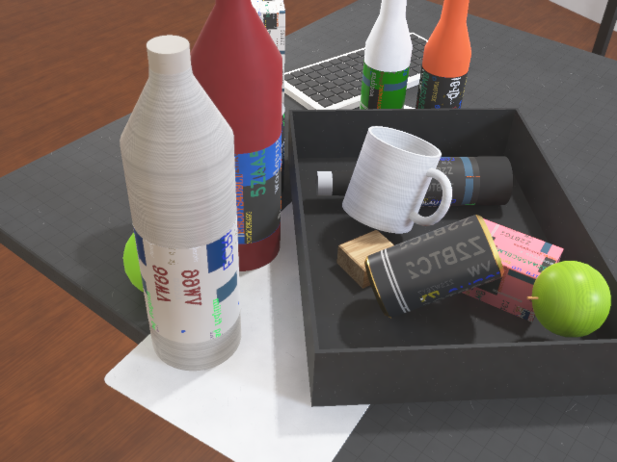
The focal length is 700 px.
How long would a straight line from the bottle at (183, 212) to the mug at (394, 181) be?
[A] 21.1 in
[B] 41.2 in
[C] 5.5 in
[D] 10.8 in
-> D
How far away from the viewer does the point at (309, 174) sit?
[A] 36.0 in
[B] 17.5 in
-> A
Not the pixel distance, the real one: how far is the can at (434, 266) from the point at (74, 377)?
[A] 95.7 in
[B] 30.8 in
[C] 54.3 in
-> C
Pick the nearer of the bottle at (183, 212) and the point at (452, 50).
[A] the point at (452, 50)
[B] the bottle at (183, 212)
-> B
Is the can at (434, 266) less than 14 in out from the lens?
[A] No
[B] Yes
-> A
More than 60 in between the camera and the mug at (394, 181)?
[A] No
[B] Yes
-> A
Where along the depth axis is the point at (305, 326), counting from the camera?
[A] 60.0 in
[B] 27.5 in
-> B
